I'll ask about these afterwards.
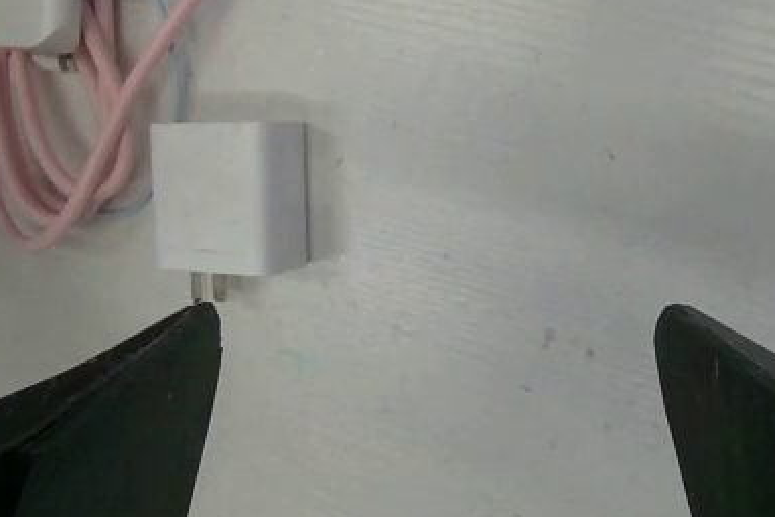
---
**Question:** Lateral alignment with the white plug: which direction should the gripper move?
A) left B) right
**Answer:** A

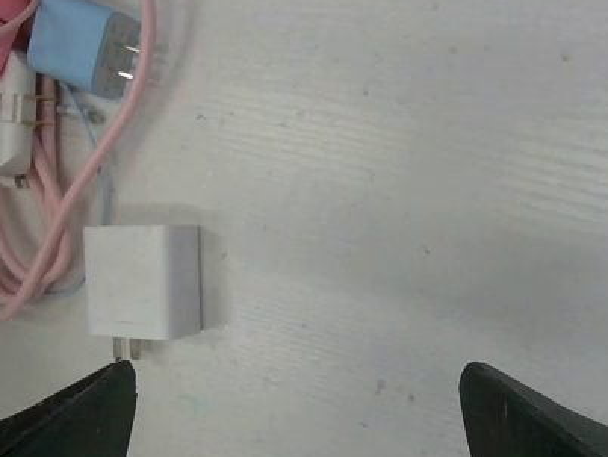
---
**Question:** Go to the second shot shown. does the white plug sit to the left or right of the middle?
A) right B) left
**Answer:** B

